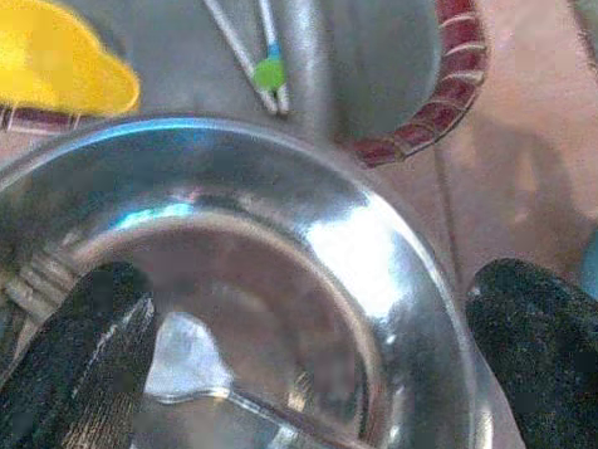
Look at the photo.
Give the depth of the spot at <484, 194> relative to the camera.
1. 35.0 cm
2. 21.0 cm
2
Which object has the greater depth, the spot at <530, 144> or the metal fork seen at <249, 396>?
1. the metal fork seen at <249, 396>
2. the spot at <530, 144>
2
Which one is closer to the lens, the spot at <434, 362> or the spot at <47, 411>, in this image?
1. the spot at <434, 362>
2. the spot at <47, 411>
2
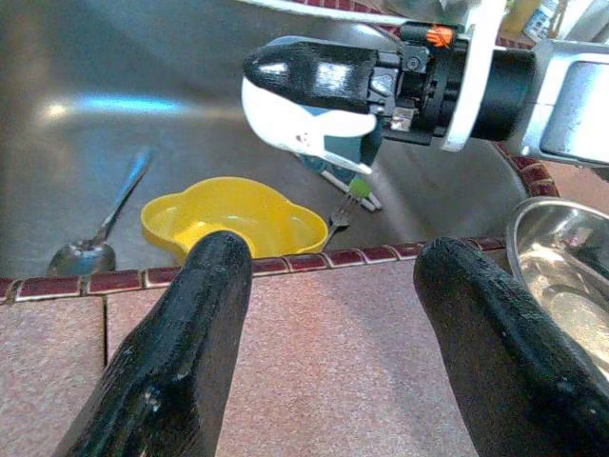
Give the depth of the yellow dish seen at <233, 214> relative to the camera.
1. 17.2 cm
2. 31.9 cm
2
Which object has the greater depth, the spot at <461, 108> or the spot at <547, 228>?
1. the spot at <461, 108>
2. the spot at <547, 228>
2
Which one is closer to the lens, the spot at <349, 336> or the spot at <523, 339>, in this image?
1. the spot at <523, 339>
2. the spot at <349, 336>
1
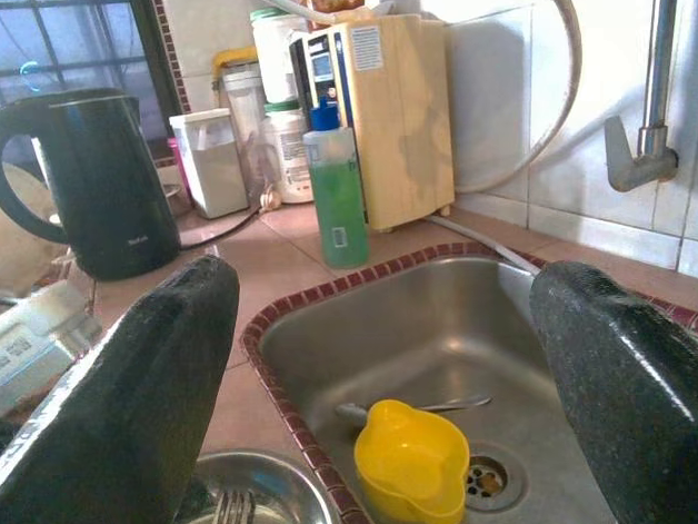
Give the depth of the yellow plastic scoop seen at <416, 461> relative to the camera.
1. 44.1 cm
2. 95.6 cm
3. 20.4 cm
1
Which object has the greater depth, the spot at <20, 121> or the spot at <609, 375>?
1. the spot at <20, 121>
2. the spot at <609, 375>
1
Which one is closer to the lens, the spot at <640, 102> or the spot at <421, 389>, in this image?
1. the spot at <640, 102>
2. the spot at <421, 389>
1
